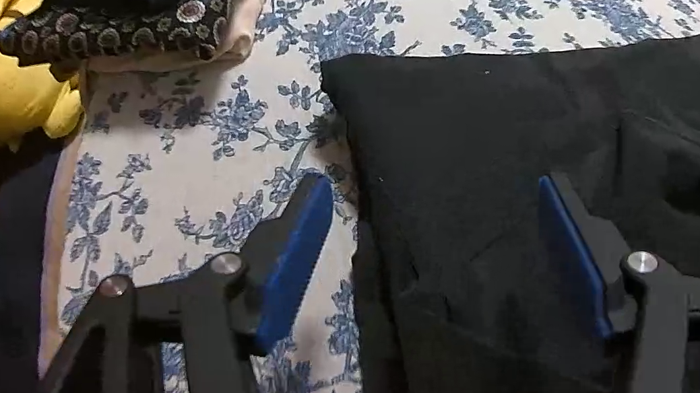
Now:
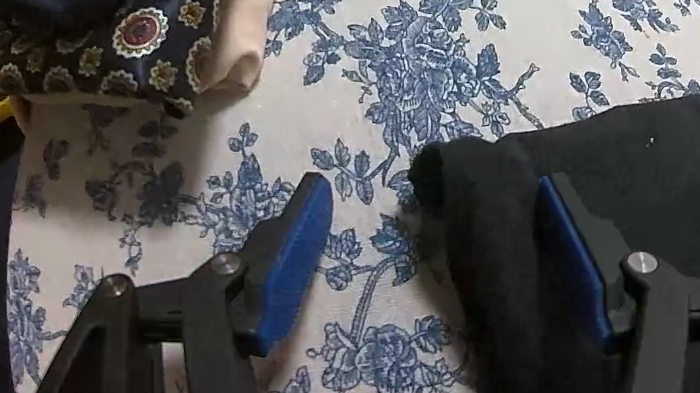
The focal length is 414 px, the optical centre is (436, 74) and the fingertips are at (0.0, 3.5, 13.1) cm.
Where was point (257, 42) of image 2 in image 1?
[249, 31]
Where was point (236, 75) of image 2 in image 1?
[237, 48]
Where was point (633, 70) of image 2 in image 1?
[493, 42]
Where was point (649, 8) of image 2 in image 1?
[520, 5]
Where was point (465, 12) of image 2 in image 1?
[379, 14]
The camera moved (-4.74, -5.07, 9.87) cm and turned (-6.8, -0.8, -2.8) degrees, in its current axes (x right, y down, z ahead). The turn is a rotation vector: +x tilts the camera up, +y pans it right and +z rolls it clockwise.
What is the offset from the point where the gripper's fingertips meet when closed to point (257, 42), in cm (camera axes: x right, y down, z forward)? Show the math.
Same point in image 1: (249, 31)
Lens distortion: too large to triangulate
Depth ≈ 14.4 cm
Right of the camera ≈ -6.7 cm
Down from the camera ≈ -1.2 cm
From the fingertips = (right, down, depth) - fingertips = (-6.7, -1.2, 14.4) - (0.0, 3.5, 13.1) = (-6.7, -4.7, 1.3) cm
Between the fingers? no
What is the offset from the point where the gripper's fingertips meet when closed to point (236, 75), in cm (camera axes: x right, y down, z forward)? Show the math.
Same point in image 1: (237, 48)
Lens distortion: noticeable, but triangulation still works here
Corrected for the turn = (237, 48) rotated by (6.8, 0.8, 2.8) degrees = (244, -11)
Parallax in y = -11 - 75 = -86 px
Pixels from centre = -11 - 74 = -85 px
Depth = (focal length × move down - pixels from centre × move ahead) / parallax = (414 × (-5.07) - (-85) × 9.87) / (-86) = (-2098.98 - (-838.95)) / (-86) = -1260.03 / (-86) = 14.7 cm
Right of the camera ≈ -7.7 cm
Down from the camera ≈ 0.0 cm
From the fingertips = (right, down, depth) - fingertips = (-7.7, 0.0, 14.7) - (0.0, 3.5, 13.1) = (-7.7, -3.5, 1.6) cm
Between the fingers? no
